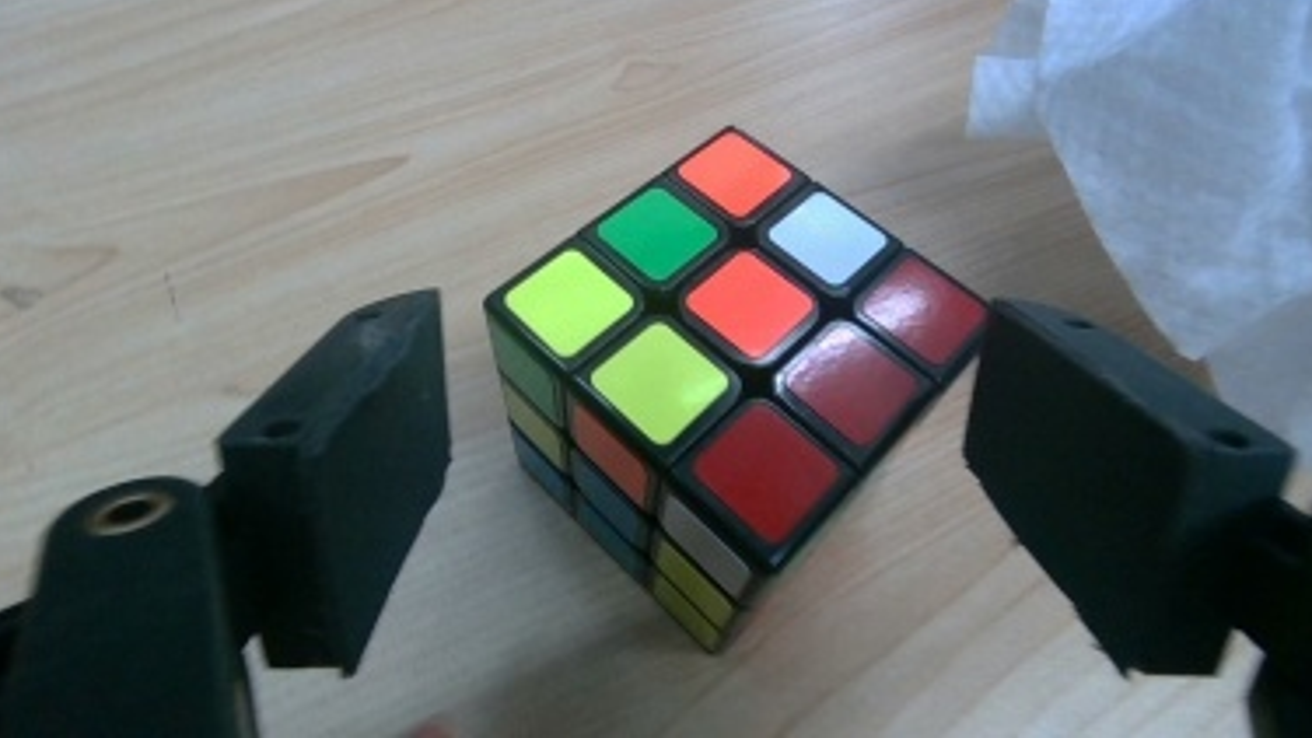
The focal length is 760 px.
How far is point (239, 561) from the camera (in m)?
0.067
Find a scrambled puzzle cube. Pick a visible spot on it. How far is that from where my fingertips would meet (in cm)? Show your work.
Where the fingertips would meet: at (705, 369), depth ≈ 11.4 cm
Scrambled puzzle cube: at (722, 375), depth ≈ 10.4 cm
Ahead = object depth - fingertip depth = 10.4 - 11.4 = -1.0 cm
Right of the fingertips ≈ 0.2 cm
Down from the fingertips ≈ 0.0 cm
Distance = sqrt(ahead^2 + right^2 + down^2) = sqrt((-1.0)^2 + 0.2^2 + 0.0^2) = 1.0 cm
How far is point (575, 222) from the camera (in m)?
0.192
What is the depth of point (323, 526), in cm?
6.6
